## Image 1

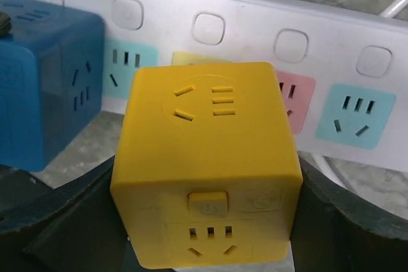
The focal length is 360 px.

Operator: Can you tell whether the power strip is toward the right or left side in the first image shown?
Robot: right
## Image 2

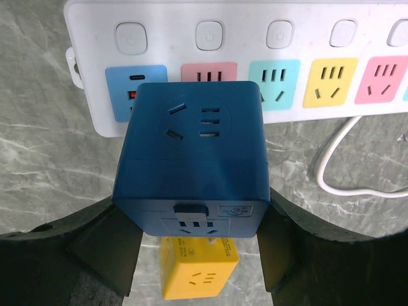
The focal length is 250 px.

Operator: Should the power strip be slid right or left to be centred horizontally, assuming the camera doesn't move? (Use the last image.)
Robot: left
